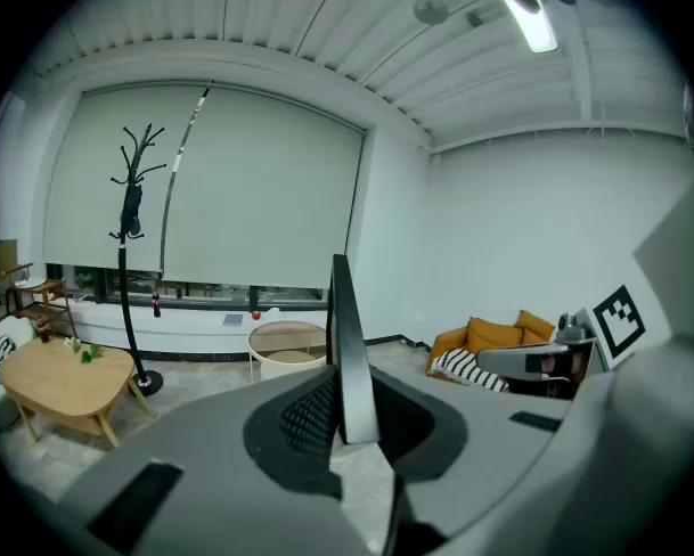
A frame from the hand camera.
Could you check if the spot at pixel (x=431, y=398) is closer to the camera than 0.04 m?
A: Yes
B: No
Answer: B
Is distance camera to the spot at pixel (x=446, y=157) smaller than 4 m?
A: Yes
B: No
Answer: A
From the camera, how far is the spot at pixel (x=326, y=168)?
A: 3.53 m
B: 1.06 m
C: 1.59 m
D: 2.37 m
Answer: C
